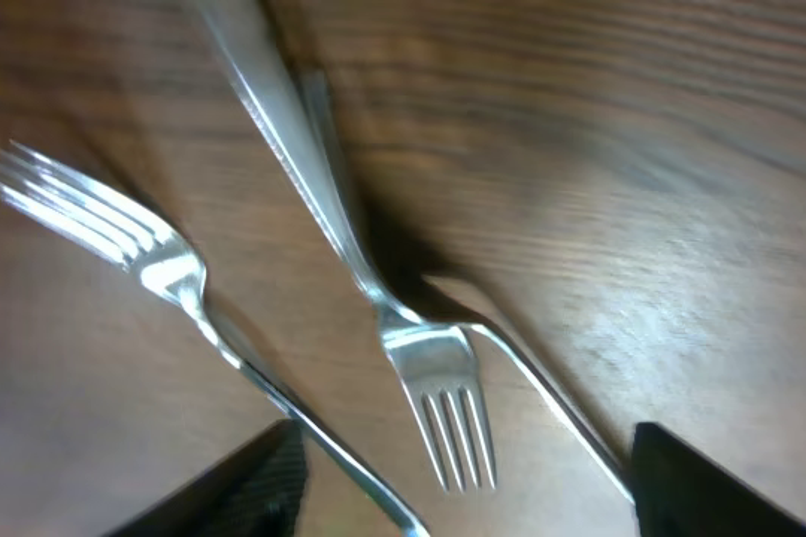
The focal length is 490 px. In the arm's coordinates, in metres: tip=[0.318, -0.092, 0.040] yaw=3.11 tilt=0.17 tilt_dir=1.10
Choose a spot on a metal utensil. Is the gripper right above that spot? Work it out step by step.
Metal utensil: at (426, 343)
Spot straight below the gripper: (476, 292)
Gap right in the image ~ -0.015 m
Gap up in the image ~ -0.021 m
Image right, in the arm's axes = (cos(yaw), sin(yaw)) = (cos(3.11), sin(3.11)) = (-1.000, 0.032)
Image up, in the arm's axes = (-sin(yaw), cos(yaw)) = (-0.032, -1.000)
Move = gap right * image right + gap up * image up = -0.015 * (-1.000, 0.032) + (-0.021) * (-0.032, -1.000) = (0.016, 0.021) m
Target = tip + move = (0.318, -0.092) + (0.016, 0.021) = (0.334, -0.071) m
Length of the move = sqrt(0.016**2 + 0.021**2) = 0.026 m
Lined up (within 0.02 m)? 0.026 >= 0.02, so no
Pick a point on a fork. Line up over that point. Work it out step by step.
Fork: at (38, 185)
Spot straight below the gripper: (476, 292)
Gap right in the image ~ -0.121 m
Gap up in the image ~ 0.026 m
Image right, in the arm's axes = (cos(yaw), sin(yaw)) = (cos(3.11), sin(3.11)) = (-1.000, 0.032)
Image up, in the arm's axes = (-sin(yaw), cos(yaw)) = (-0.032, -1.000)
Move = gap right * image right + gap up * image up = -0.121 * (-1.000, 0.032) + 0.026 * (-0.032, -1.000) = (0.120, -0.030) m
Target = tip + move = (0.318, -0.092) + (0.120, -0.030) = (0.438, -0.122) m
Length of the move = sqrt(0.120**2 + (-0.030)**2) = 0.124 m
Lined up to begin with (within 0.02 m)? 0.124 >= 0.02, so no
